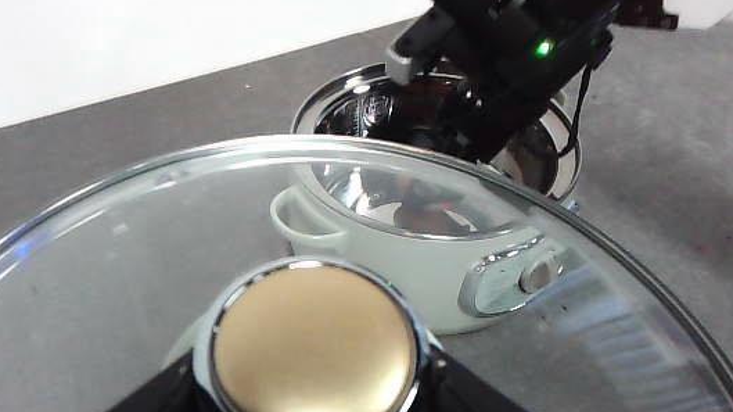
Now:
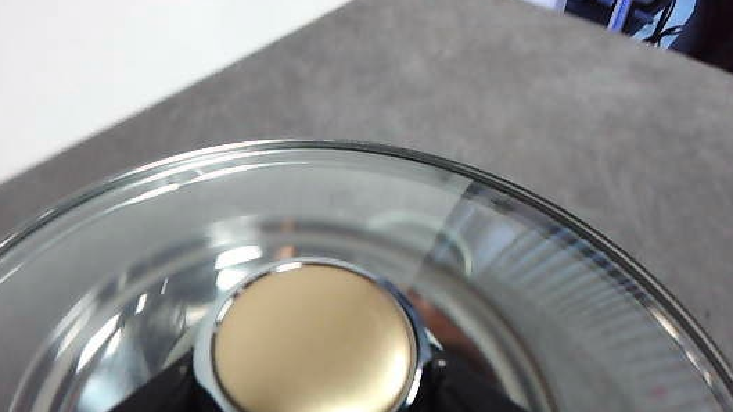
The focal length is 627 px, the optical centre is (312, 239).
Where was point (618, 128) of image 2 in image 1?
out of view
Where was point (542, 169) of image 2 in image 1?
[679, 110]
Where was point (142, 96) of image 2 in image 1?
[387, 12]
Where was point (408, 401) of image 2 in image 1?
moved
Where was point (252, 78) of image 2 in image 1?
hidden
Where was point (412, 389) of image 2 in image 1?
moved
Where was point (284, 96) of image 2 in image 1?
hidden
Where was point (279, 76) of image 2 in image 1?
hidden
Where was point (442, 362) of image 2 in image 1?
on the gripper
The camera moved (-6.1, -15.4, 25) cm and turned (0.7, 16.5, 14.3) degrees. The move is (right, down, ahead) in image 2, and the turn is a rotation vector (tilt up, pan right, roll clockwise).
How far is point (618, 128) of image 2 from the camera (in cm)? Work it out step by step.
Match in image 1: out of view, so can't triangulate
Depth ≈ 64.6 cm
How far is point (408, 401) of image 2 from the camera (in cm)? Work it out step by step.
Match in image 1: it moved, so can't triangulate
Depth ≈ 10.6 cm
